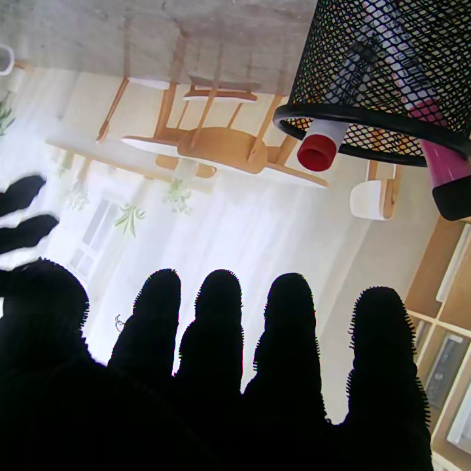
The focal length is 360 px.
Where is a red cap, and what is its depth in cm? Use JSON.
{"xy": [317, 151], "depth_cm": 14.1}
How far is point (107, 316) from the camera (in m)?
0.60
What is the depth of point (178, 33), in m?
0.38
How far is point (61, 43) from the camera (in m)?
0.58
